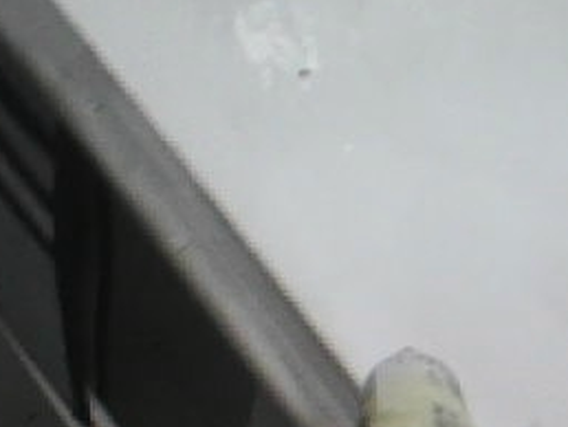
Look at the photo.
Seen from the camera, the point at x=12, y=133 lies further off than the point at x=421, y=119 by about 26 centimetres.
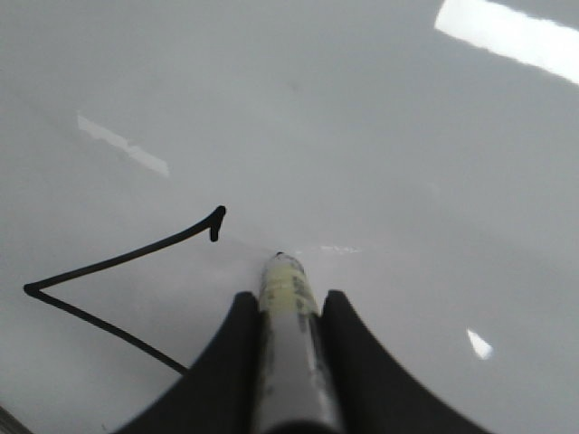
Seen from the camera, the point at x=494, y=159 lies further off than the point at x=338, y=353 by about 8 centimetres.
